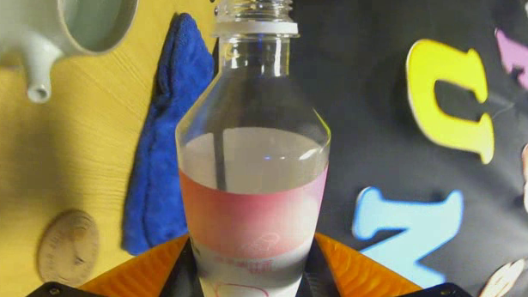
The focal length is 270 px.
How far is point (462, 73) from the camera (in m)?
0.553
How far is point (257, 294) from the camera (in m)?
0.109
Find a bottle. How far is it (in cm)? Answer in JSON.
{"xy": [253, 136], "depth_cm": 8.8}
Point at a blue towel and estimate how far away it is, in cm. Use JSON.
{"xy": [154, 221], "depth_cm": 31.2}
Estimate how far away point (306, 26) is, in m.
0.606
